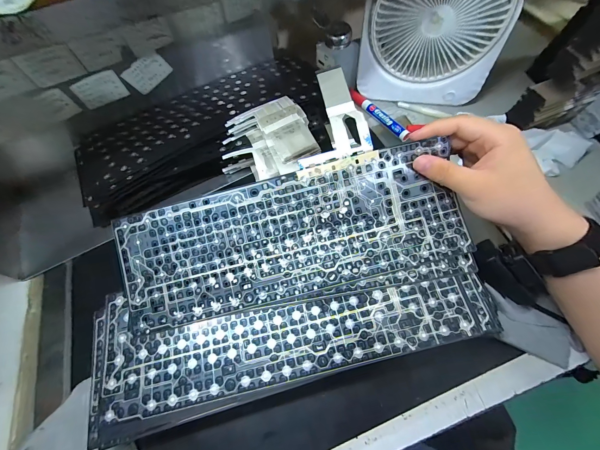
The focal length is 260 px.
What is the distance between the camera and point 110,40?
34.0 cm

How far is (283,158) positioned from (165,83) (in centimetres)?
24.7

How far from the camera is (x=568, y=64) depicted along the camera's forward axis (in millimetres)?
320

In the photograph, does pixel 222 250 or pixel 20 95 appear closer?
pixel 222 250

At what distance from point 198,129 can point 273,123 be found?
111 mm

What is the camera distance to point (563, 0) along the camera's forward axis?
1.835 feet

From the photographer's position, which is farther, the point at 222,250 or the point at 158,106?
the point at 158,106

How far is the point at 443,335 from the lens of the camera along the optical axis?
0.775ft

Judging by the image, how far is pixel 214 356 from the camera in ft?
0.813

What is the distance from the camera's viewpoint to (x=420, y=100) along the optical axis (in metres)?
0.440

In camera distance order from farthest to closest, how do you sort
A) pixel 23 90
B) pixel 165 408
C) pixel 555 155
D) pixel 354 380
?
pixel 555 155
pixel 23 90
pixel 354 380
pixel 165 408

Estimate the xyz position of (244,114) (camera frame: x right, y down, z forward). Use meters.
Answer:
(-0.076, -0.153, 0.366)

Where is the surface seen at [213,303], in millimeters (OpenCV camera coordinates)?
(-86, 78, 263)

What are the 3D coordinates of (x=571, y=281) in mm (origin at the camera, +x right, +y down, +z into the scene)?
(244, 51, 238)

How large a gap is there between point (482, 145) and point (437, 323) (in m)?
0.164

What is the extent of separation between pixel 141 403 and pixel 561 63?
592 mm

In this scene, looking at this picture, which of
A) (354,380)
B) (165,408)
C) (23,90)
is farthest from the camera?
(23,90)

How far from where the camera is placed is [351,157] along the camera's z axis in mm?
259

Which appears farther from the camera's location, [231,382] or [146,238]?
[146,238]

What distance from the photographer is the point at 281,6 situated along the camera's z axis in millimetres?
483

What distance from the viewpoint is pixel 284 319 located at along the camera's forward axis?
0.254 metres

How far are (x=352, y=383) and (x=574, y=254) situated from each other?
0.227 m

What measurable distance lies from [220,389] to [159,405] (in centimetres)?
5.5
